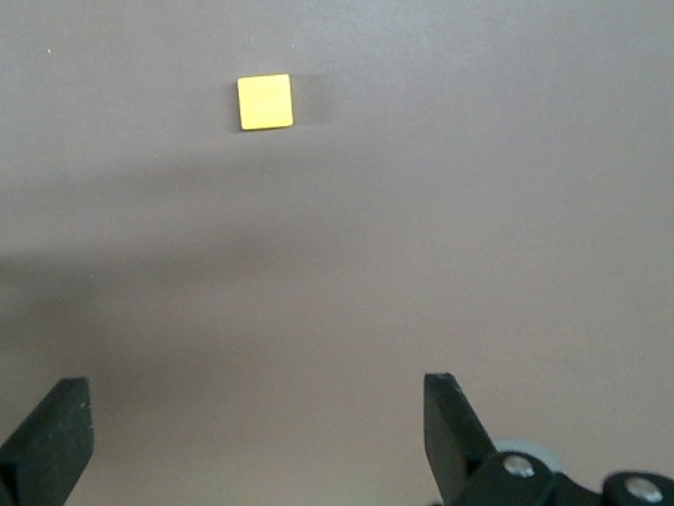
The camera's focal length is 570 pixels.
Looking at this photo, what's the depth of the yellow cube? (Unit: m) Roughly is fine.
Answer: 0.55 metres.
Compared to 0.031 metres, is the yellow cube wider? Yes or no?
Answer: Yes.
